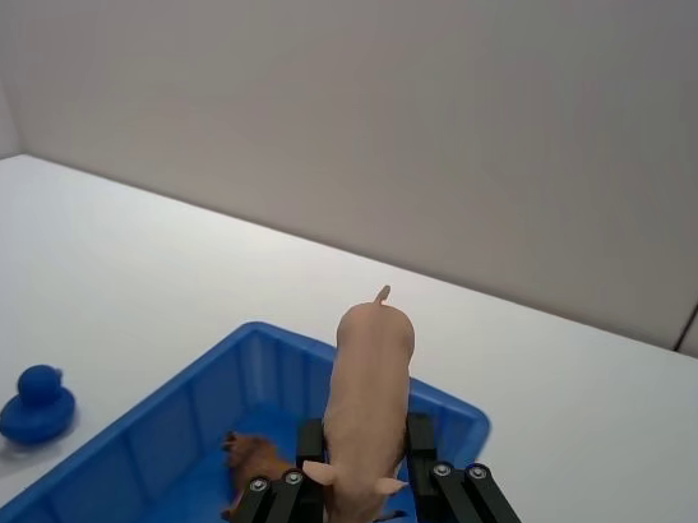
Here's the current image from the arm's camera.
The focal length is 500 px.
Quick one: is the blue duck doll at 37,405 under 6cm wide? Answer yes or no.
yes
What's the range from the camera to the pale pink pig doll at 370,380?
It's 16.8cm away.
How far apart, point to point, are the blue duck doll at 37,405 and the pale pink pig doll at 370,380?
Approximately 28.5cm.
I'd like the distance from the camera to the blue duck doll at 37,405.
Roughly 34.2cm.
